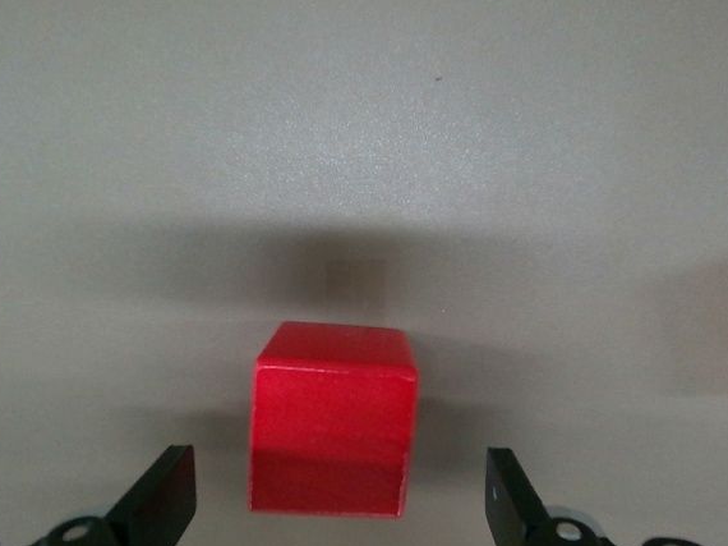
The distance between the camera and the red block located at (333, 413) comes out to thirteen centimetres.
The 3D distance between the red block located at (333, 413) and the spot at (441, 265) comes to seven centimetres.
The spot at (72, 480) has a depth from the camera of nineteen centimetres.
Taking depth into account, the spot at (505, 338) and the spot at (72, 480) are seventeen centimetres apart.
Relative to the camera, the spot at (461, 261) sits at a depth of eighteen centimetres.
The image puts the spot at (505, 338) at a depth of nineteen centimetres.
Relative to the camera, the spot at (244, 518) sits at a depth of nineteen centimetres.
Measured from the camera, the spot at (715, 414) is nineteen centimetres away.
